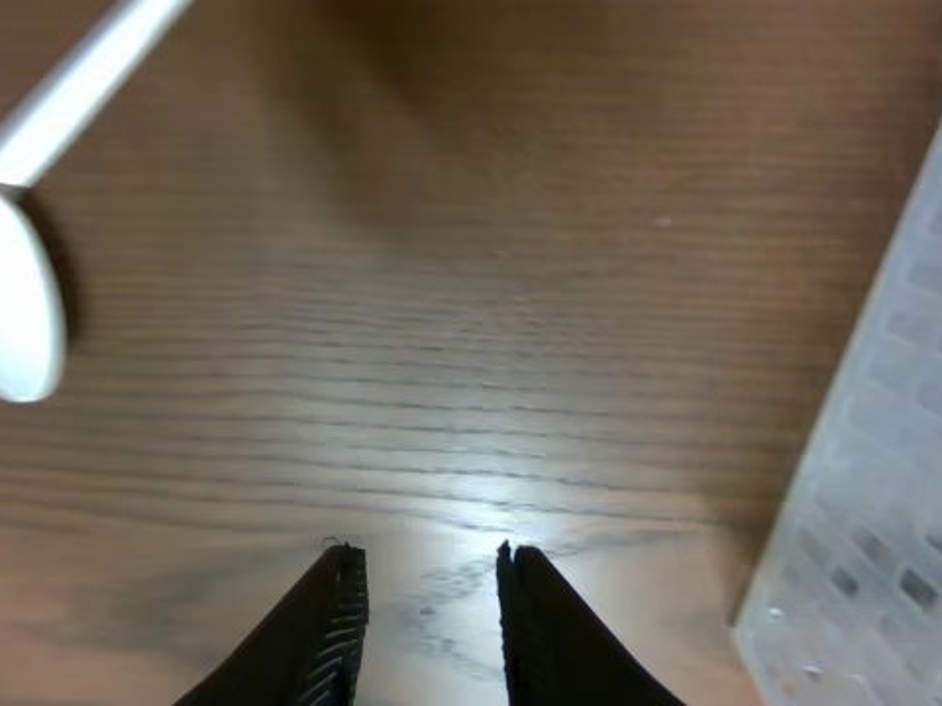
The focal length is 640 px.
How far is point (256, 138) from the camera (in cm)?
16.9
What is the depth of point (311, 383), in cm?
19.0
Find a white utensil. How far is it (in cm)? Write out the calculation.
Position in the image: (38, 130)
Endpoints: (59, 65), (102, 105)
Apparent size = √((102 - 59)² + (105 - 65)²) = 59 px
Physical size ≈ 1.5 cm
Depth = focal length · physical size / apparent size = 640 · 1.5 / 59 = 16.3 cm
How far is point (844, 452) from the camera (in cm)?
18.2
